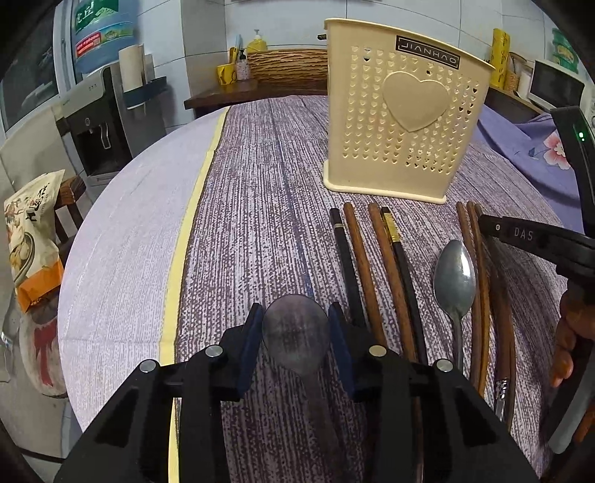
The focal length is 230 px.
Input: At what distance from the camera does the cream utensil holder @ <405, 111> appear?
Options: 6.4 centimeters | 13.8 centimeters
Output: 13.8 centimeters
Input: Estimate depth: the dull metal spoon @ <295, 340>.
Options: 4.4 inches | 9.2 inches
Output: 4.4 inches
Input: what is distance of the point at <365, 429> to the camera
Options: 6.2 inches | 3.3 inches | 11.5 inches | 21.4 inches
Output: 3.3 inches
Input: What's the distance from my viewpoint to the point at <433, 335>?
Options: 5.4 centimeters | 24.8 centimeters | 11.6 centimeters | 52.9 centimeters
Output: 11.6 centimeters
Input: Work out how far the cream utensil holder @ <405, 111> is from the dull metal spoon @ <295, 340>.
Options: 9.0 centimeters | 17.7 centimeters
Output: 17.7 centimeters
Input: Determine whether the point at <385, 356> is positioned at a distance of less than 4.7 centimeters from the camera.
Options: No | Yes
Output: No
